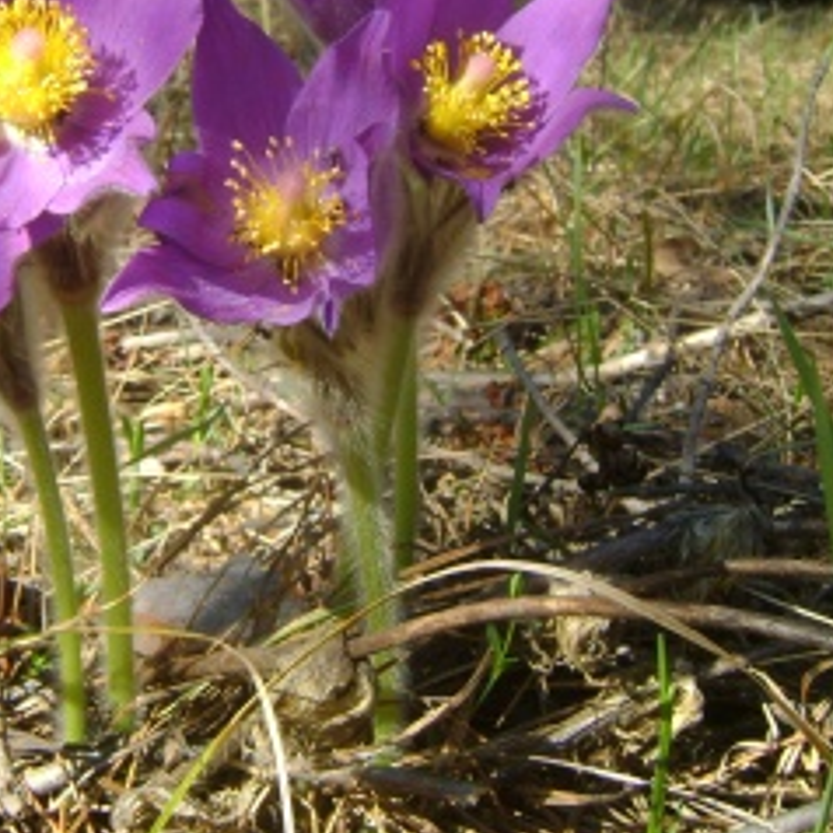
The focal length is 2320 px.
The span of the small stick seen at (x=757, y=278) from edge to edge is 0.3 centimetres.
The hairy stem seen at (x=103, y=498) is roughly 0.5 centimetres across.
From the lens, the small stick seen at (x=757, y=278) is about 46.3 centimetres away.
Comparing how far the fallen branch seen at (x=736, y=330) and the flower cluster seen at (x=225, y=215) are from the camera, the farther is the fallen branch.
